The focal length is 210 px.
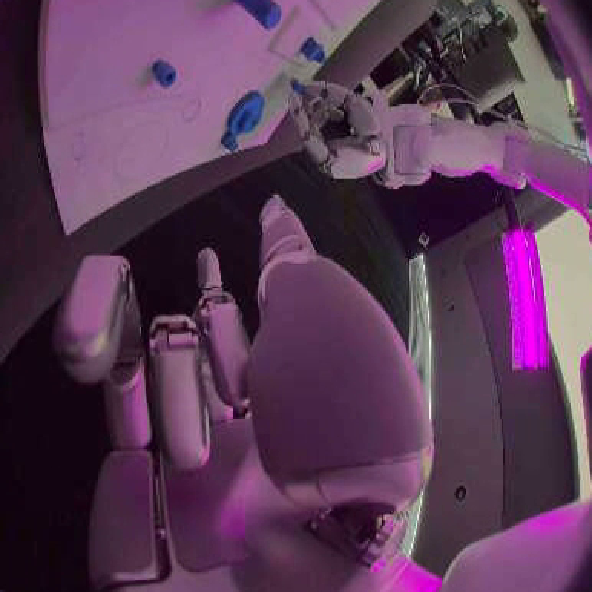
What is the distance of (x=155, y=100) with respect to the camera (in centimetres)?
11.1

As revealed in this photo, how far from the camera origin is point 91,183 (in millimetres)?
108

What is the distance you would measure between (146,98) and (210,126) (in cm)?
11.5

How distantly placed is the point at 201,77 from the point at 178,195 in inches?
7.57

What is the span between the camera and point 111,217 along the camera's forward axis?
179mm

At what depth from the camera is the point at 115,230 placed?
0.666 ft

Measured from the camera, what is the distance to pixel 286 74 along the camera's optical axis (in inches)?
9.15

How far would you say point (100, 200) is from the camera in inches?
5.20

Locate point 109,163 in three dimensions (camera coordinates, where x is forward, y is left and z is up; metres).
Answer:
(0.114, 0.156, 0.094)

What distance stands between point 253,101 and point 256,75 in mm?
32

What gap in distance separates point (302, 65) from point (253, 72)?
0.107m

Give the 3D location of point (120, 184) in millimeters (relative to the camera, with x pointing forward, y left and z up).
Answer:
(146, 173, 92)

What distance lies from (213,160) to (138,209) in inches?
5.75

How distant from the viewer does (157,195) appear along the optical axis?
0.768 ft

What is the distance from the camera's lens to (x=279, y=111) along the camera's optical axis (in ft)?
1.064

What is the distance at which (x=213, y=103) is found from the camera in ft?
0.581

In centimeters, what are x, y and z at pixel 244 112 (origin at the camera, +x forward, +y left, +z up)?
(22.6, 6.1, 19.5)
